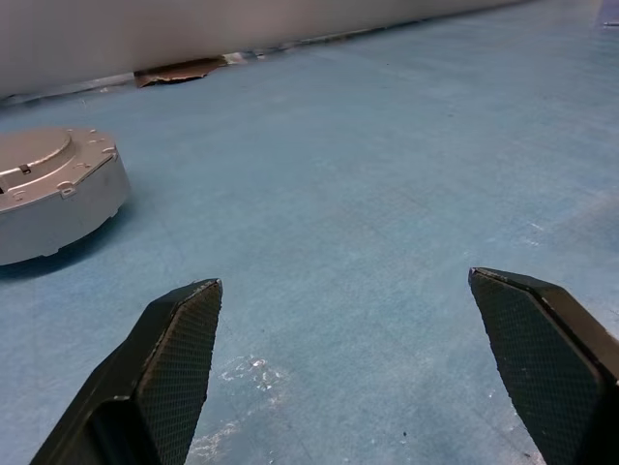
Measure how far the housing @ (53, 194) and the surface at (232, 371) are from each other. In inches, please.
5 inches.
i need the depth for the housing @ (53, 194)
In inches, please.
7 inches.
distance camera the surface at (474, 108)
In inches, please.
12 inches.
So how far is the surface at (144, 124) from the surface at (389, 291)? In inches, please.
10 inches.
